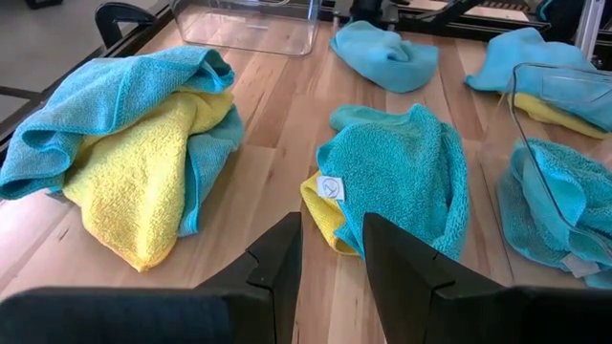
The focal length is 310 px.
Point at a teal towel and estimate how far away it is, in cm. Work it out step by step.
Position in the image: (394, 153)
Endpoints: (343, 182), (467, 182)
Size in pixels = 467 − 343 = 124 px
Physical size ≈ 11.0 cm
Distance from the camera = focal length × physical size / size in pixels = 310 × 11.0 / 124 = 27.5 cm
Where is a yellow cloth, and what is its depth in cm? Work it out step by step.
Position in the image: (126, 172)
Endpoints: (84, 140), (184, 181)
Size in pixels = √((184 − 84)² + (181 − 140)²) = 108 px
Physical size ≈ 9.1 cm
Distance from the camera = focal length × physical size / size in pixels = 310 × 9.1 / 108 = 26.1 cm
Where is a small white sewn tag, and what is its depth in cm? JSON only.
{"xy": [330, 186], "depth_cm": 27.9}
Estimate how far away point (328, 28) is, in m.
0.597
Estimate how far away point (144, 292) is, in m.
0.036
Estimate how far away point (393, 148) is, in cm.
28.2
